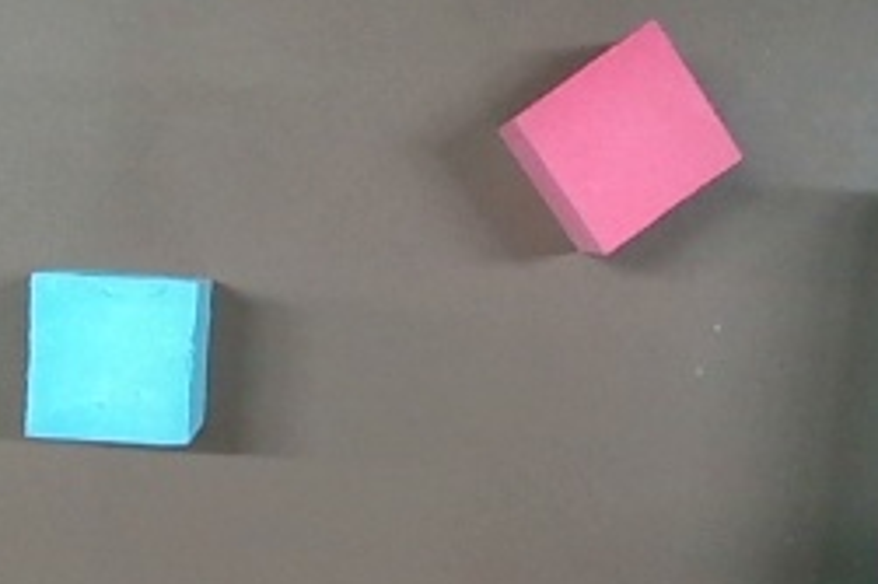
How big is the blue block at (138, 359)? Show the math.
Real size ≈ 6.5 cm
Opposite edges: (28, 353), (206, 363)
Apparent size = √((206 − 28)² + (363 − 353)²) = 178 px
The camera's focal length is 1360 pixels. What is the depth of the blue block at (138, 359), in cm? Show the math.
Distance = focal length × real size / apparent size = 1360 × 6.5 / 178 = 49.7 cm
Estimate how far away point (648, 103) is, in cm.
47.8
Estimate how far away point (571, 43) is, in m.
0.532
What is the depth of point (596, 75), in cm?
47.8
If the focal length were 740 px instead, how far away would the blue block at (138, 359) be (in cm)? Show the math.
Distance = focal length × real size / apparent size = 740 × 6.5 / 178 = 27.0 cm
